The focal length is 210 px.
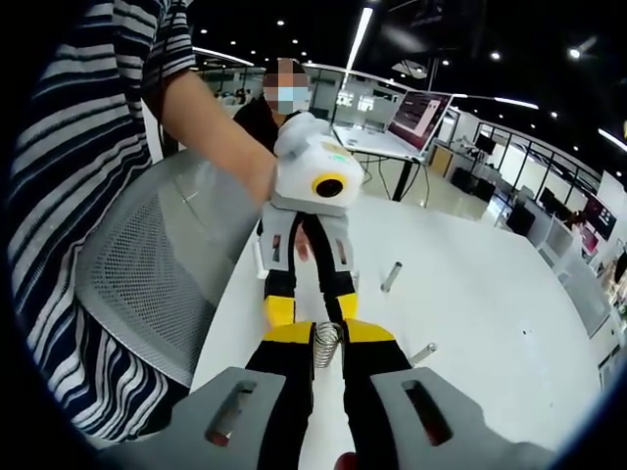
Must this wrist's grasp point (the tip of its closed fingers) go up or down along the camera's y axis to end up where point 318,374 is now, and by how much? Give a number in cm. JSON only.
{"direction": "down", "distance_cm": 9.8}

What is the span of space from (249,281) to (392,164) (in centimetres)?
414.7

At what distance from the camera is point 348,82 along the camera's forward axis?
4.23 m

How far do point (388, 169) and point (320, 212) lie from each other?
12.478 feet

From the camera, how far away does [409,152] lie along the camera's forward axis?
0.59m

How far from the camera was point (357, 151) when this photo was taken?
1.776 feet

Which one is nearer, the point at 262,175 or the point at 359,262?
the point at 262,175

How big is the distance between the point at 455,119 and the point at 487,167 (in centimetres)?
163.6

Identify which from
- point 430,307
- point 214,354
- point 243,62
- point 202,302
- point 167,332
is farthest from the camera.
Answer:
point 243,62

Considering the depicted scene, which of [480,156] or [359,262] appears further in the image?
[480,156]

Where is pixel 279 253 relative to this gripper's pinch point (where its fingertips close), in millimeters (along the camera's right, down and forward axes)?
(-38, -45, 45)

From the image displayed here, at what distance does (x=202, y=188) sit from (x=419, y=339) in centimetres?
41.8

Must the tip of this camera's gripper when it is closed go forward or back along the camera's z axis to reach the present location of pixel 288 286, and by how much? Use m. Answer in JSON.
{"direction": "forward", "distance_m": 0.037}

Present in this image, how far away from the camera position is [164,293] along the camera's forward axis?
18.9 centimetres

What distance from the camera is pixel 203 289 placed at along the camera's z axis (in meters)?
0.26

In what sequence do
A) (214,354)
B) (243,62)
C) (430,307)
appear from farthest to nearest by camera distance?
(243,62) → (430,307) → (214,354)

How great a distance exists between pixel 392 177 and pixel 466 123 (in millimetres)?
3546

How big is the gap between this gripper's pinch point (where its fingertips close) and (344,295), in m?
0.05

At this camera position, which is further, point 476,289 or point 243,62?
point 243,62

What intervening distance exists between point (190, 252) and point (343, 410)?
288mm

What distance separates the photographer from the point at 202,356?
0.18 m

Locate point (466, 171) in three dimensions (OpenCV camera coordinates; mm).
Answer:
(3306, -1377, 3710)

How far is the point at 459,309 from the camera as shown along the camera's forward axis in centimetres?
29.5

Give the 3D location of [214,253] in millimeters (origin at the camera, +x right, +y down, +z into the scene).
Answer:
(-176, 34, 312)

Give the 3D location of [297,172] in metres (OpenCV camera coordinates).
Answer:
(-0.018, -0.046, 0.154)

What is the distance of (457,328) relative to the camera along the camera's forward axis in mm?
262

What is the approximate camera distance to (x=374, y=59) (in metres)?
3.71
